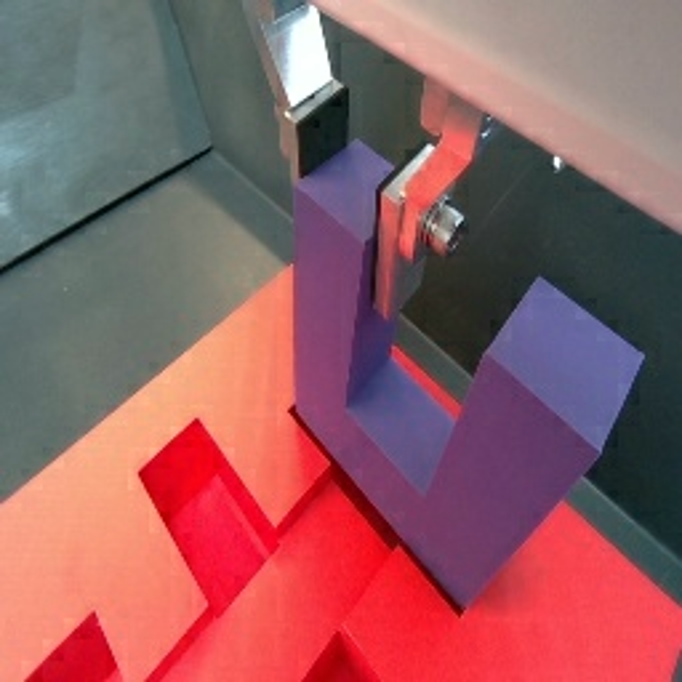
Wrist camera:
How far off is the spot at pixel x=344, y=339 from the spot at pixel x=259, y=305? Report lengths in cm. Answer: 10.2 centimetres
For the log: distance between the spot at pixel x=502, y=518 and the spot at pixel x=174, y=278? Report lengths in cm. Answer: 28.7 centimetres
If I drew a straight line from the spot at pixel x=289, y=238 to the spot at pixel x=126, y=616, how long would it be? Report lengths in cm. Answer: 25.2 centimetres
